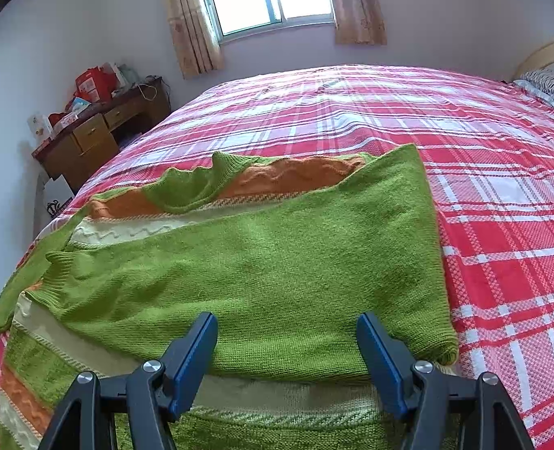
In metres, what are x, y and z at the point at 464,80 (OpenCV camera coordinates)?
(0.700, -0.583, 0.630)

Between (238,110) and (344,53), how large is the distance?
1610 millimetres

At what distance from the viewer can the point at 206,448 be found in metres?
0.074

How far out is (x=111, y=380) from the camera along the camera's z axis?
6.2cm

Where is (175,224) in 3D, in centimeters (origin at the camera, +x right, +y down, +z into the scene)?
(-9.0, -0.2, 21.1)

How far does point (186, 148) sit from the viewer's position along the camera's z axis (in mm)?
371

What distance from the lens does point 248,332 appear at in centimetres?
11.9

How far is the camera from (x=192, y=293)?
0.149 meters

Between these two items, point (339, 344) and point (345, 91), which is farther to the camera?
point (345, 91)

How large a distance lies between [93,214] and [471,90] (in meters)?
0.919

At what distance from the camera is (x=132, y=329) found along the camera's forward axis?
0.423ft

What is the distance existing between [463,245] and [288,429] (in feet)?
0.492

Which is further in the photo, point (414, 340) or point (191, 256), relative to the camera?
point (191, 256)

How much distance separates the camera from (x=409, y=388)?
0.189ft

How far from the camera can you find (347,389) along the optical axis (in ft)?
0.289

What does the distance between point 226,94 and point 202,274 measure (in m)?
0.786

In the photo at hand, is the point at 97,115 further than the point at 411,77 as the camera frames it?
Yes
